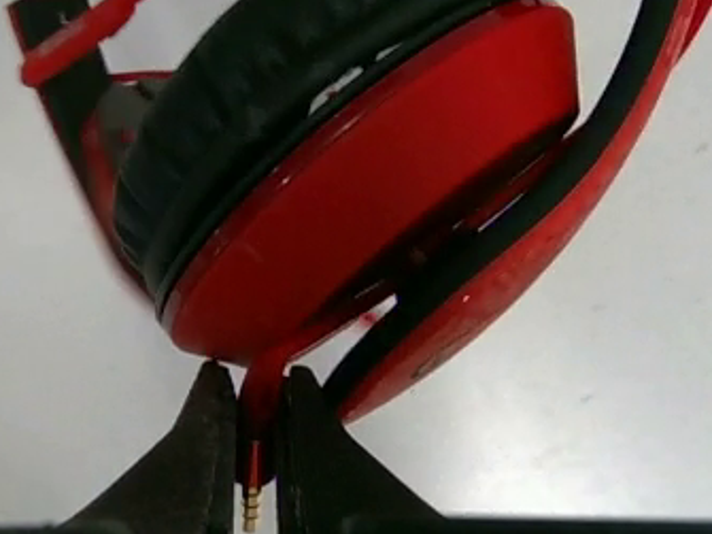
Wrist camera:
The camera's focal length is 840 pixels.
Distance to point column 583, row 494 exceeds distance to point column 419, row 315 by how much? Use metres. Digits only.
0.255

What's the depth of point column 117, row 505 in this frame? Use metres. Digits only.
0.082

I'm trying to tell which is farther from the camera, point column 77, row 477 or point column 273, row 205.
point column 77, row 477

